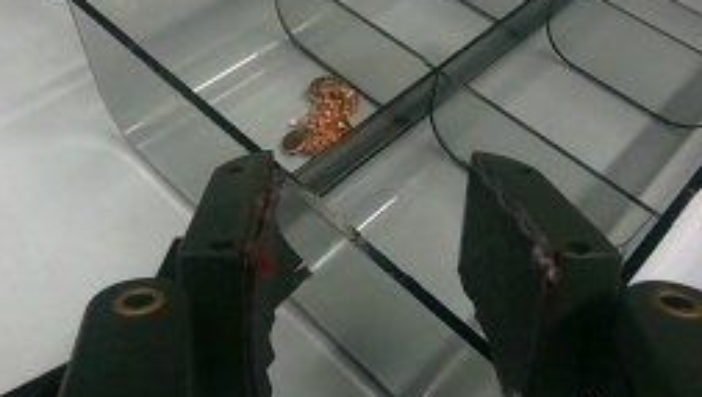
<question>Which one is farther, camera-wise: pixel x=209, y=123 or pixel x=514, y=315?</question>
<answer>pixel x=209, y=123</answer>
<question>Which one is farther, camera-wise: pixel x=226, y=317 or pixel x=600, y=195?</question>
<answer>pixel x=600, y=195</answer>
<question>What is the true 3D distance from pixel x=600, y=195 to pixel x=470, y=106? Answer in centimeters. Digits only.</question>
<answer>4.1</answer>
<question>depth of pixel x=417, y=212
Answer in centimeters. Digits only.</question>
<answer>15.4</answer>
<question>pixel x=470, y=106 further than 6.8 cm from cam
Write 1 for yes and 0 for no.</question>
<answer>1</answer>
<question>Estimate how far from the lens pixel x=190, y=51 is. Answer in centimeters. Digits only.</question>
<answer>17.2</answer>
